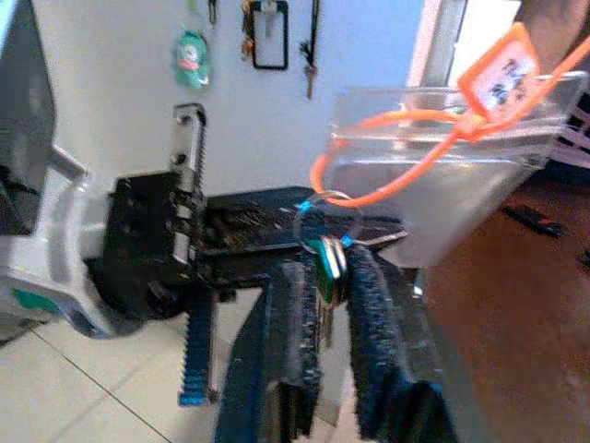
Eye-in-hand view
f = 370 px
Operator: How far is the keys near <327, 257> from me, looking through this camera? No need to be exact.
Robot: The scene depth at the keys near <327, 257> is 10 centimeters.
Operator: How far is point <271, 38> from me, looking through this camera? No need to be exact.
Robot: The scene depth at point <271, 38> is 63 centimeters.
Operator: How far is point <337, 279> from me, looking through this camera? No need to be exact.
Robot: The scene depth at point <337, 279> is 10 centimeters.
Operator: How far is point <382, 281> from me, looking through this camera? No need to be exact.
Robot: The scene depth at point <382, 281> is 9 centimeters.
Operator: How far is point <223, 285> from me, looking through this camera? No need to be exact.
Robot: The scene depth at point <223, 285> is 14 centimeters.
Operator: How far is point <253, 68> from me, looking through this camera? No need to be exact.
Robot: The scene depth at point <253, 68> is 66 centimeters.
